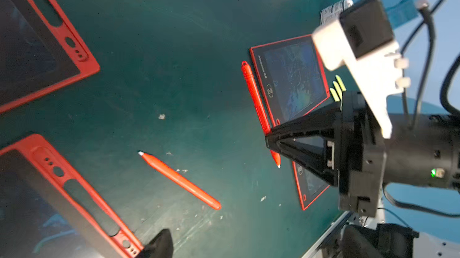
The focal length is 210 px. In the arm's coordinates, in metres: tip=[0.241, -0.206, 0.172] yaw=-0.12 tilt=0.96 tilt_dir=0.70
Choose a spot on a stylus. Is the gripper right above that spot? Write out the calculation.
Stylus: pixel (152, 160)
Spot straight below the gripper: (147, 191)
Offset right in the picture ≈ 0.001 m
Offset up in the picture ≈ 0.028 m
Picture right, in the arm's axes = (cos(yaw), sin(yaw)) = (cos(-0.12), sin(-0.12)) = (0.993, -0.120)
Picture up, in the arm's axes = (-sin(yaw), cos(yaw)) = (0.120, 0.993)
Move = offset right · picture right + offset up · picture up = 0.001 · (0.993, -0.120) + 0.028 · (0.120, 0.993) = (0.004, 0.028) m
Goal = tip + move = (0.241, -0.206) + (0.004, 0.028) = (0.245, -0.178) m
Distance to move = √(0.004² + 0.028²) = 0.028 m
Lined up (within 0.02 m)? 0.028 ≥ 0.02, so no
